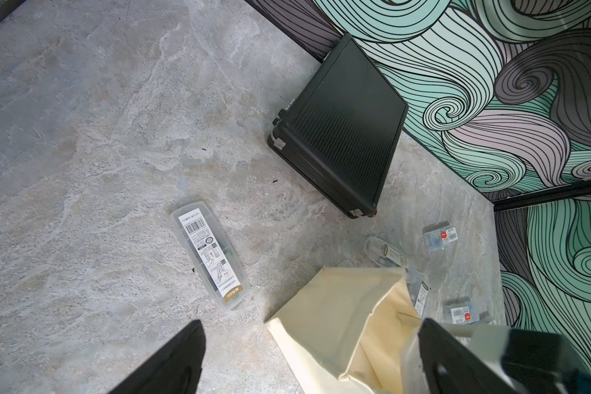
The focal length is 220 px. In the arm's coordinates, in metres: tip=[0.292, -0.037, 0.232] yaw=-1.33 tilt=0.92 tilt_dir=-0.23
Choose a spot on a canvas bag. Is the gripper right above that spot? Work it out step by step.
Canvas bag: pixel (343, 330)
Where the gripper would land: (222, 296)
Error right in the picture ≈ 0.096 m
Error up in the picture ≈ -0.027 m
Picture right, in the arm's axes = (cos(yaw), sin(yaw)) = (cos(-1.33), sin(-1.33)) = (0.238, -0.971)
Picture up, in the arm's axes = (-sin(yaw), cos(yaw)) = (0.971, 0.238)
Move = error right × picture right + error up × picture up = 0.096 × (0.238, -0.971) + (-0.027) × (0.971, 0.238) = (-0.003, -0.100) m
Goal = tip + move = (0.292, -0.037) + (-0.003, -0.100) = (0.289, -0.137) m
Length of the move = √((-0.003)² + (-0.100)²) = 0.100 m
Lined up (within 0.02 m)? 0.100 ≥ 0.02, so no
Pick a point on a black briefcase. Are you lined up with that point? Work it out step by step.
Black briefcase: pixel (334, 135)
Where the gripper would land: (222, 296)
Error right in the picture ≈ 0.143 m
Error up in the picture ≈ 0.230 m
Picture right, in the arm's axes = (cos(yaw), sin(yaw)) = (cos(-1.33), sin(-1.33)) = (0.238, -0.971)
Picture up, in the arm's axes = (-sin(yaw), cos(yaw)) = (0.971, 0.238)
Move = error right × picture right + error up × picture up = 0.143 × (0.238, -0.971) + 0.230 × (0.971, 0.238) = (0.257, -0.084) m
Goal = tip + move = (0.292, -0.037) + (0.257, -0.084) = (0.549, -0.121) m
Length of the move = √(0.257² + (-0.084)²) = 0.270 m
Lined up (within 0.02 m)? 0.270 ≥ 0.02, so no
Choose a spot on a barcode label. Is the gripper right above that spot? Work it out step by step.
Barcode label: pixel (192, 227)
Where the gripper would land: (222, 296)
Error right in the picture ≈ -0.043 m
Error up in the picture ≈ 0.075 m
Picture right, in the arm's axes = (cos(yaw), sin(yaw)) = (cos(-1.33), sin(-1.33)) = (0.238, -0.971)
Picture up, in the arm's axes = (-sin(yaw), cos(yaw)) = (0.971, 0.238)
Move = error right × picture right + error up × picture up = -0.043 × (0.238, -0.971) + 0.075 × (0.971, 0.238) = (0.063, 0.060) m
Goal = tip + move = (0.292, -0.037) + (0.063, 0.060) = (0.355, 0.023) m
Length of the move = √(0.063² + 0.060²) = 0.087 m
Lined up (within 0.02 m)? 0.087 ≥ 0.02, so no
